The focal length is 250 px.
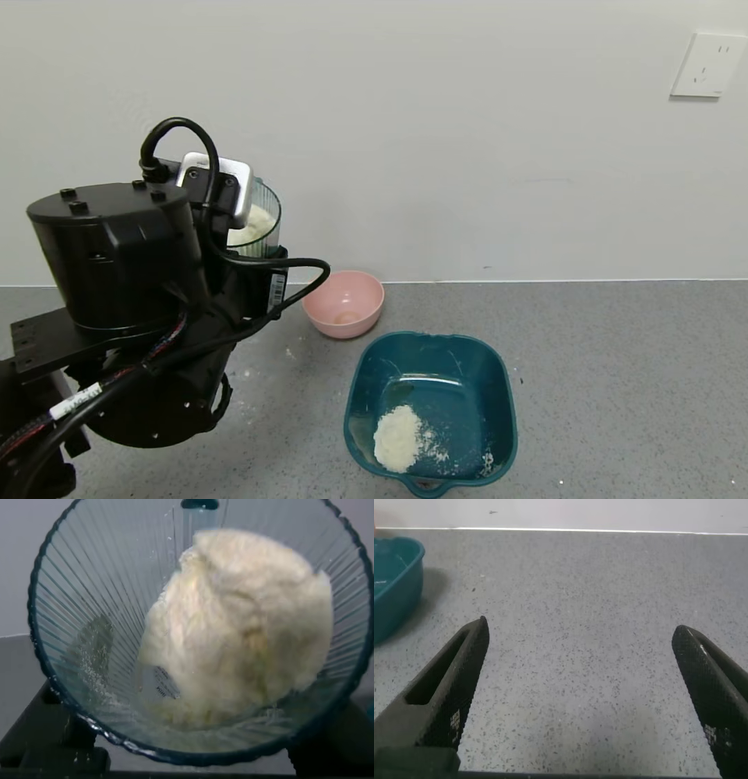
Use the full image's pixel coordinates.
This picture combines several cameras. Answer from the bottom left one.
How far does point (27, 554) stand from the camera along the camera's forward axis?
20.52 inches

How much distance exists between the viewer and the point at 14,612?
0.642 metres

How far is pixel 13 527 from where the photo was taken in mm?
481

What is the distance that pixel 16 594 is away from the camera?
0.598 meters

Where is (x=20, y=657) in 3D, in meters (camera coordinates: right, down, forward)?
(-0.454, 0.050, 0.643)

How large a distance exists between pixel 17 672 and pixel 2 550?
0.300 meters

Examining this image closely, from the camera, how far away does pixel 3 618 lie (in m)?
0.669

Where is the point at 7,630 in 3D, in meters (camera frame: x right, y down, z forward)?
(-0.543, -0.027, 0.711)

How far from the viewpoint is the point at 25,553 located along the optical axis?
520mm

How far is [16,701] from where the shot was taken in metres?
0.539

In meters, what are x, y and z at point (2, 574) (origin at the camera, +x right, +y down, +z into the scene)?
(-0.447, -0.157, 0.566)

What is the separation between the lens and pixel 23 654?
646 mm

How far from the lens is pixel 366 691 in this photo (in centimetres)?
37.3
